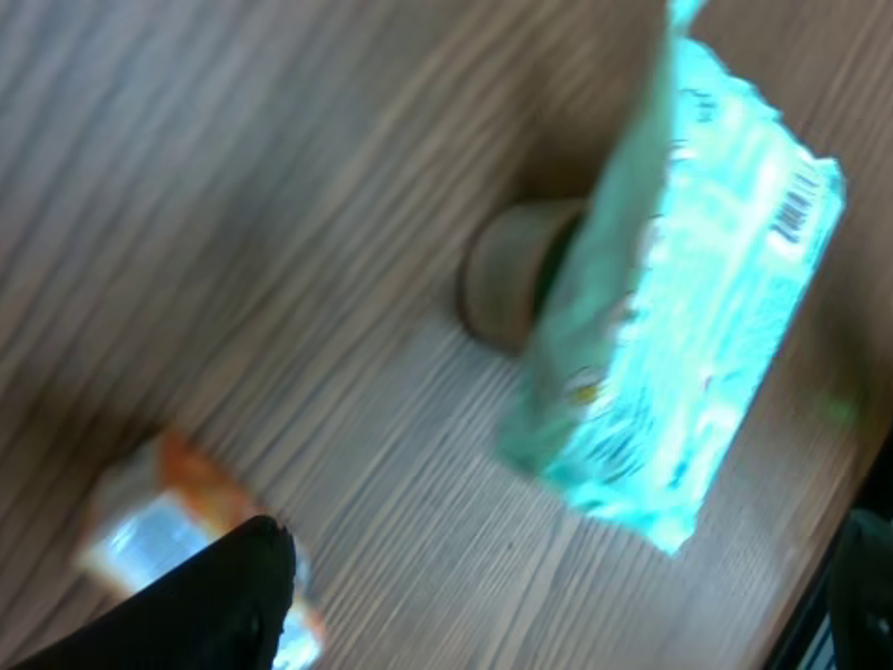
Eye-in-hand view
hmm, the snack bag seen at [685, 276]... left of my hand or right?
1: left
2: right
Answer: 2
If the gripper moves 1.5 in in the direction it points, is it still short of the snack bag seen at [685, 276], or not?
1: No
2: Yes
Answer: 2
